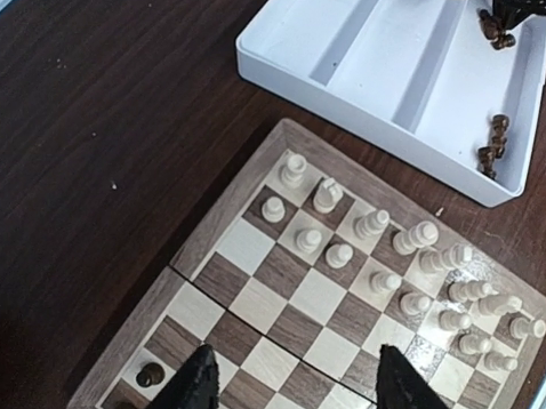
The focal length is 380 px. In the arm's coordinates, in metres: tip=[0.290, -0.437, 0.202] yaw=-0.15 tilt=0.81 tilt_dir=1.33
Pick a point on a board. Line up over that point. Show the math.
Board: at (296, 326)
Spot straight below the gripper: (277, 333)
Gap right in the picture ~ 0.013 m
Gap up in the picture ~ 0.006 m
Picture right, in the arm's axes = (cos(yaw), sin(yaw)) = (cos(-0.15), sin(-0.15)) = (0.989, -0.149)
Picture up, in the arm's axes = (-sin(yaw), cos(yaw)) = (0.149, 0.989)
Move = gap right * picture right + gap up * picture up = 0.013 * (0.989, -0.149) + 0.006 * (0.149, 0.989) = (0.014, 0.004) m
Target = tip + move = (0.290, -0.437) + (0.014, 0.004) = (0.304, -0.433) m
Length of the move = sqrt(0.014**2 + 0.004**2) = 0.015 m
Lined up before the move (within 0.02 m)? 0.015 < 0.02, so yes
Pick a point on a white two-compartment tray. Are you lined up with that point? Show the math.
White two-compartment tray: at (361, 40)
Spot straight below the gripper: (277, 333)
Gap right in the picture ~ 0.077 m
Gap up in the picture ~ 0.261 m
Picture right, in the arm's axes = (cos(yaw), sin(yaw)) = (cos(-0.15), sin(-0.15)) = (0.989, -0.149)
Picture up, in the arm's axes = (-sin(yaw), cos(yaw)) = (0.149, 0.989)
Move = gap right * picture right + gap up * picture up = 0.077 * (0.989, -0.149) + 0.261 * (0.149, 0.989) = (0.115, 0.247) m
Target = tip + move = (0.290, -0.437) + (0.115, 0.247) = (0.405, -0.190) m
Length of the move = sqrt(0.115**2 + 0.247**2) = 0.272 m
Lined up (within 0.02 m)? 0.272 >= 0.02, so no
